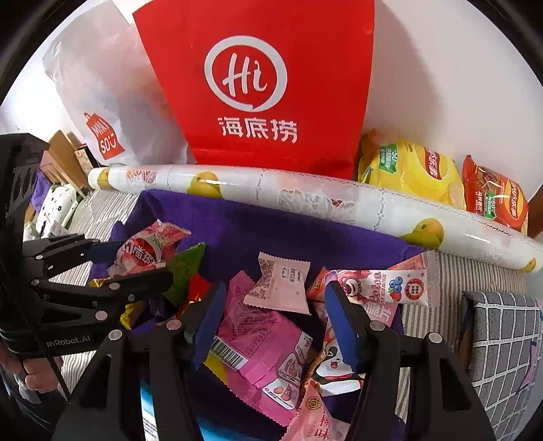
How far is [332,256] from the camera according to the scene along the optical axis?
20.3 centimetres

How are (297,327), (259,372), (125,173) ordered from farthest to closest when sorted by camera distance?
(125,173)
(297,327)
(259,372)

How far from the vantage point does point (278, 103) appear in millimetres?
170

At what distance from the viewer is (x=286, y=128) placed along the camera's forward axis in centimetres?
19.4

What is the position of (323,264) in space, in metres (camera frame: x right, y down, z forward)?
(0.048, 0.033, 0.204)

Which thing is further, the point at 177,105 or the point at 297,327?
the point at 177,105

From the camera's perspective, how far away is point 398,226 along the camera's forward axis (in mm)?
179

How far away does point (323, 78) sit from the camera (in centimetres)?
13.6

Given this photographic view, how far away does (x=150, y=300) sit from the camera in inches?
6.12

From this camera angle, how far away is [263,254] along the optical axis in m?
0.22

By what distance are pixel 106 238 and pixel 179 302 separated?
22.2 centimetres

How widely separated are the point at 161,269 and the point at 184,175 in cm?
13.9

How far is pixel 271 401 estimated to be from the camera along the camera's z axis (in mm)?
109

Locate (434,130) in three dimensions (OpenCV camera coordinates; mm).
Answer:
(239, -152, 220)

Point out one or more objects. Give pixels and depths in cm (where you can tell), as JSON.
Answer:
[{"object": "bear-print packet", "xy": [373, 288], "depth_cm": 13.3}, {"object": "small pale packet", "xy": [282, 285], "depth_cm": 17.0}, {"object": "purple cloth", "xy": [272, 234], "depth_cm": 22.2}, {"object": "pink packet", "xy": [261, 339], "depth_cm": 12.3}, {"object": "grid-pattern cushion", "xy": [502, 332]}]

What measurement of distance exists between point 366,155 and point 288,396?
267mm

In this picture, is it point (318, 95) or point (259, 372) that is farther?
point (318, 95)

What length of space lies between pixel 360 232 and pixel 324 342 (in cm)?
10.8
